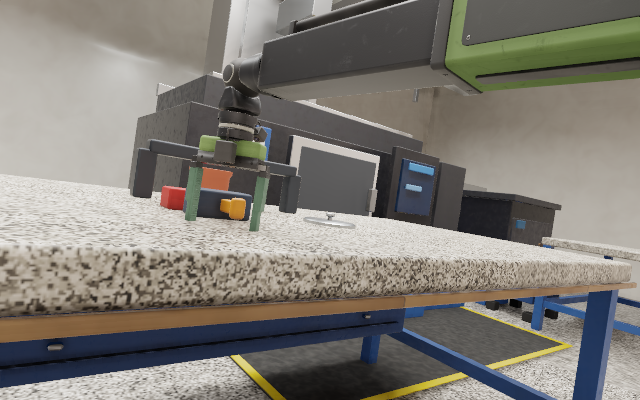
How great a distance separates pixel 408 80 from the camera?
0.465 metres

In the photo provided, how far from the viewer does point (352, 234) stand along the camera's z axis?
0.936 meters

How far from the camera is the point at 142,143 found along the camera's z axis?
12.342 ft

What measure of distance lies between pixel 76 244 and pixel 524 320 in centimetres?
427.0

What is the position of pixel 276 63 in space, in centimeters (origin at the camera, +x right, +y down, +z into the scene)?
(-6.4, -20.2, 58.4)

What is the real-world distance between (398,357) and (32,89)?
5543 millimetres

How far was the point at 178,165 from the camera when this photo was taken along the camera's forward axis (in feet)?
9.232

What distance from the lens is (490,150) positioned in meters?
8.504

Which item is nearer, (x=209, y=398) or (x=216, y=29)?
(x=209, y=398)

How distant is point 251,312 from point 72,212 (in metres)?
0.341

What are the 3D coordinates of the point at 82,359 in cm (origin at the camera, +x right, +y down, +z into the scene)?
(-68.3, 45.9, 113.3)

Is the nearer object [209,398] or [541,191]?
[209,398]

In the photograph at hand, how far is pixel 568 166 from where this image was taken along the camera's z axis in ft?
23.796

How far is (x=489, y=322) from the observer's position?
3.560 metres

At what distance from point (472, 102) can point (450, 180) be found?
566.4cm

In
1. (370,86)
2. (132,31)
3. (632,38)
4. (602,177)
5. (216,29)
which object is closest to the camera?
(632,38)

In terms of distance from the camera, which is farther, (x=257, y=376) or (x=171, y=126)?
(x=171, y=126)

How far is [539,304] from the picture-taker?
3580 millimetres

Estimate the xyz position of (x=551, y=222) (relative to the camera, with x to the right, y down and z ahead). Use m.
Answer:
(3.172, 0.308, 5.399)

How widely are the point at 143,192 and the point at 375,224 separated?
83.3 cm

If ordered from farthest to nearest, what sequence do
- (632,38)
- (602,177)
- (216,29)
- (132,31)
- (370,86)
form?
(602,177)
(132,31)
(216,29)
(370,86)
(632,38)

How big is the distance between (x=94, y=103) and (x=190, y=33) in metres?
1.831

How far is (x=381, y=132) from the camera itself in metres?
4.140
